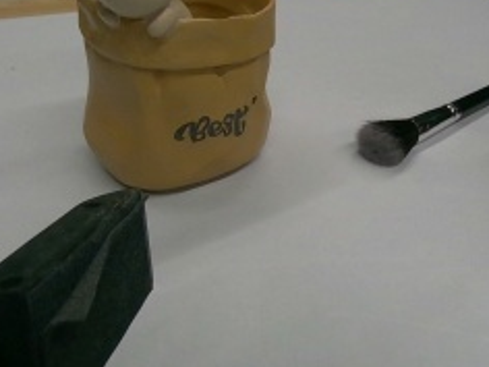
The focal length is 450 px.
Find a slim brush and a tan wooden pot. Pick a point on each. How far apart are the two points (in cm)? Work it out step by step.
Slim brush: at (388, 137), depth ≈ 23.4 cm
Tan wooden pot: at (177, 110), depth ≈ 17.6 cm
Difference across the image ≈ 9.3 cm
Depth difference = 23.4 - 17.6 = 5.8 cm
Straight-line distance = sqrt(difference across the image^2 + depth difference^2) = sqrt(9.3^2 + 5.8^2) = 11.0 cm
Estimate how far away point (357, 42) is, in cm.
37.0
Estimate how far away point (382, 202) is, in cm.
22.0
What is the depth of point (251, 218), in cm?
19.8
